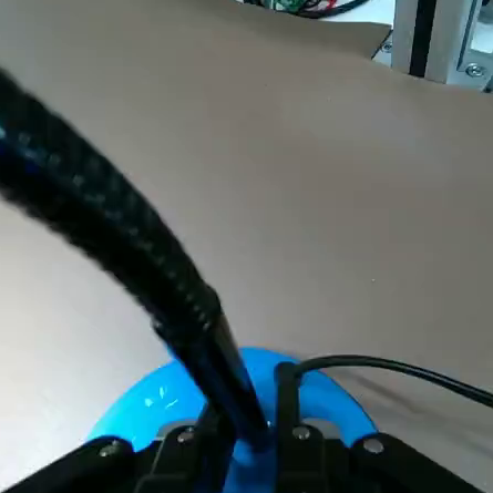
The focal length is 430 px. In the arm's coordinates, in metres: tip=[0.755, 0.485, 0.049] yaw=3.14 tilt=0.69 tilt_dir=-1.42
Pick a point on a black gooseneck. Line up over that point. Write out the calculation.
Black gooseneck: pixel (93, 216)
Where the gripper would land: (260, 395)
Offset right in the picture ≈ 0.002 m
Offset up in the picture ≈ -0.007 m (measured in the arm's xy plane; from this camera angle, the point appears above the landing spot)
Picture right, in the arm's axes = (cos(yaw), sin(yaw)) = (cos(3.14), sin(3.14)) = (-1.000, 0.002)
Picture up, in the arm's axes = (-sin(yaw), cos(yaw)) = (-0.002, -1.000)
Move = offset right * picture right + offset up * picture up = 0.002 * (-1.000, 0.002) + (-0.007) * (-0.002, -1.000) = (-0.002, 0.007) m
New position = tip + move = (0.755, 0.485) + (-0.002, 0.007) = (0.753, 0.492) m
Distance to move = sqrt((-0.002)^2 + 0.007^2) = 0.007 m
Lined up before the move (within 0.02 m)? 0.007 < 0.02, so yes
